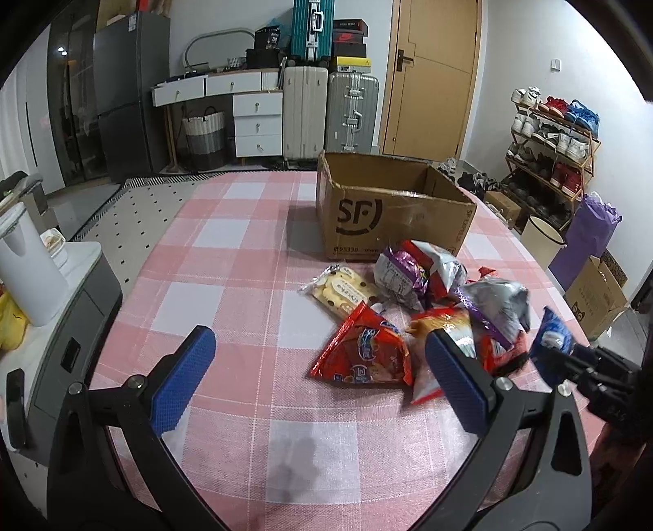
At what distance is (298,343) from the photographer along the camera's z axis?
27.4 centimetres

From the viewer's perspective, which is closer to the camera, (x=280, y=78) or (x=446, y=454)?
(x=446, y=454)

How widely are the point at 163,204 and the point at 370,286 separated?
1954 millimetres

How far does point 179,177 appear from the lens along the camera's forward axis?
2.069 meters

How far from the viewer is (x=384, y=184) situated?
19.75 inches

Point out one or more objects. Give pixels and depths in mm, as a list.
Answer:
- yellow biscuit pack (343, 290): 317 mm
- red triangular chip bag (363, 355): 212 mm
- silver-and-purple bag (403, 273): 297 mm
- cardboard box (388, 213): 342 mm

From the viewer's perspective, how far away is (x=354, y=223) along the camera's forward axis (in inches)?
13.85

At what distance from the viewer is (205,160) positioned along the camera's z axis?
2.034 metres

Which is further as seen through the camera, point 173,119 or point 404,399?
point 173,119

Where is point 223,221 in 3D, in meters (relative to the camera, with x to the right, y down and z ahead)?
(-0.187, -0.077, 0.464)

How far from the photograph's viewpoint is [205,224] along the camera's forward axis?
0.455 m

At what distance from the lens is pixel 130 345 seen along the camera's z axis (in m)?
0.241

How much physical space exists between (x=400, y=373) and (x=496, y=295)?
0.449 ft

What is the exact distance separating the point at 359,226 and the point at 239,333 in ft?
0.712

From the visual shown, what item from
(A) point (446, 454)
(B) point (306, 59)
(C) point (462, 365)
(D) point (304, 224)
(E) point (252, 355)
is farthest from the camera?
(B) point (306, 59)

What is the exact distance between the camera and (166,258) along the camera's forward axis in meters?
0.371

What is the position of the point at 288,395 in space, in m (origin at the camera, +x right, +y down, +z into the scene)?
(-0.031, 0.134, 0.225)

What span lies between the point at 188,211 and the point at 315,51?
6.496 ft
